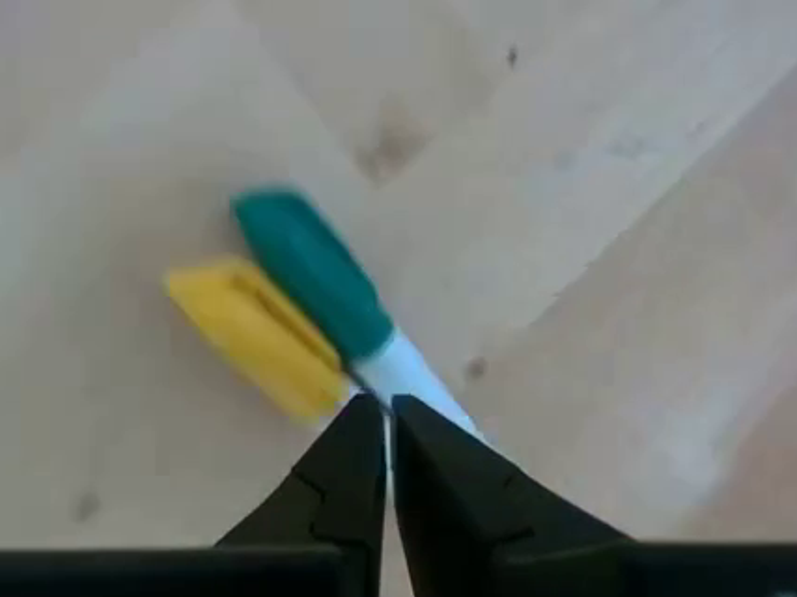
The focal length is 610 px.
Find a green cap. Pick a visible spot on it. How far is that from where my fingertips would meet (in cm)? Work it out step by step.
Where the fingertips would meet: pixel (380, 415), depth ≈ 11.0 cm
Green cap: pixel (318, 275), depth ≈ 11.6 cm
Forward = object depth - fingertip depth = 11.6 - 11.0 = 0.6 cm
Right of the fingertips ≈ -1.1 cm
Down from the fingertips ≈ -2.6 cm
Total distance = √(forward² + right² + down²) = √(0.6² + (-1.1)² + (-2.6)²) = 2.9 cm
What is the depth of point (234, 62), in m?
0.113
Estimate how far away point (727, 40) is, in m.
0.147
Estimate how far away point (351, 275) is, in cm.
11.9
